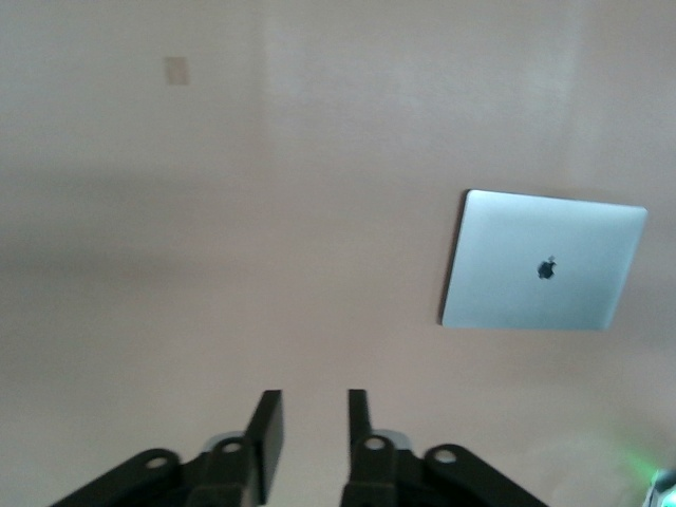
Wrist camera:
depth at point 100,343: 54.9 cm
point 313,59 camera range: 48.7 cm
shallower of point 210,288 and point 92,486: Point 92,486
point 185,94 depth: 47.5 cm
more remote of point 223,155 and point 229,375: Point 229,375
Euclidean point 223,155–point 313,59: 15.8 cm
